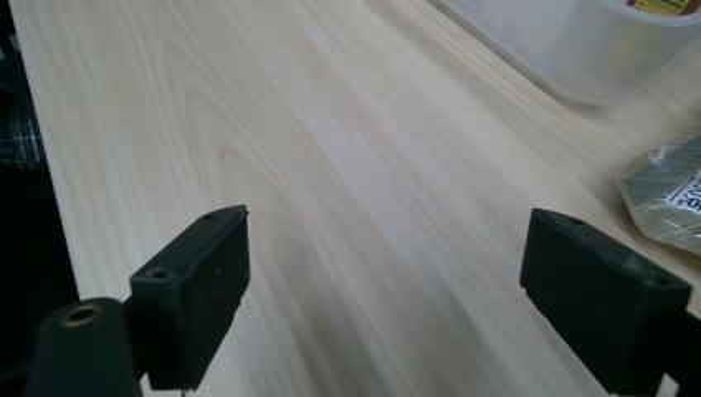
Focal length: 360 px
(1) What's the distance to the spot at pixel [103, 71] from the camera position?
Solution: 0.185 m
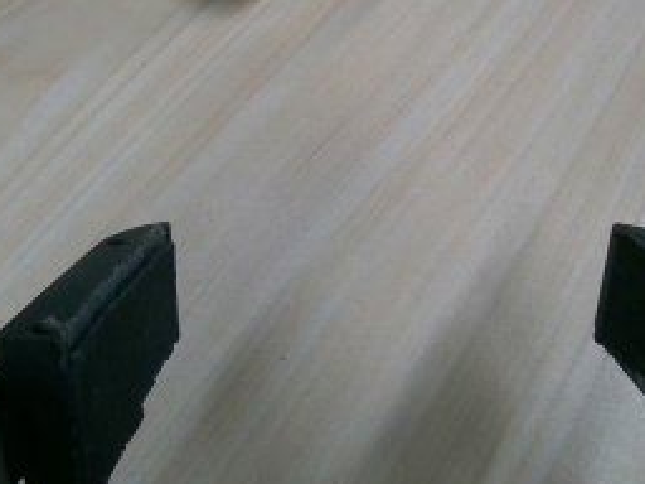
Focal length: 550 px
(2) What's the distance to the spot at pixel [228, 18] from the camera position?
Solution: 0.163 m
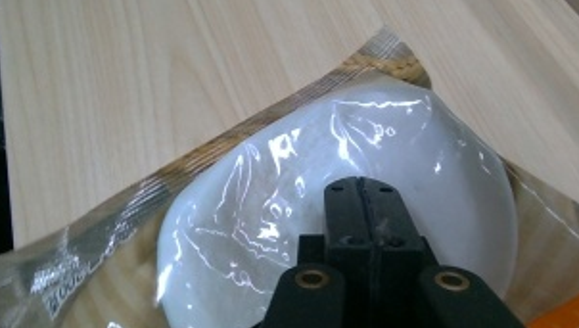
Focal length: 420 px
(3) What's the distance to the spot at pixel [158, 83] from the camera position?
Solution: 0.159 m
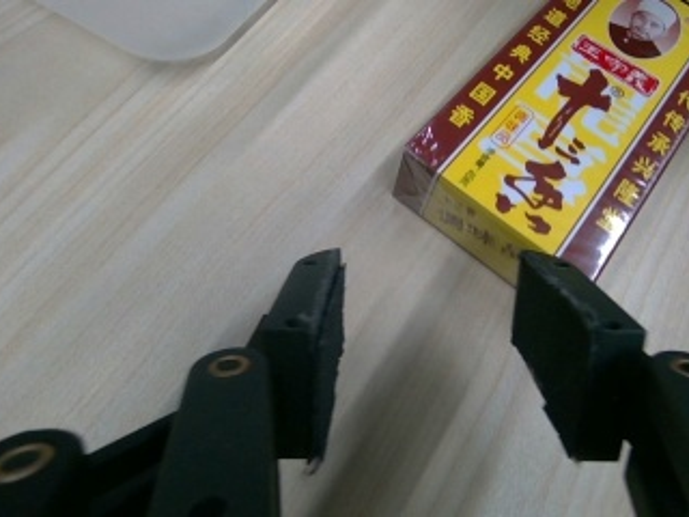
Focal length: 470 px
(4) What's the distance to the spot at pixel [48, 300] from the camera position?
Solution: 0.128 m
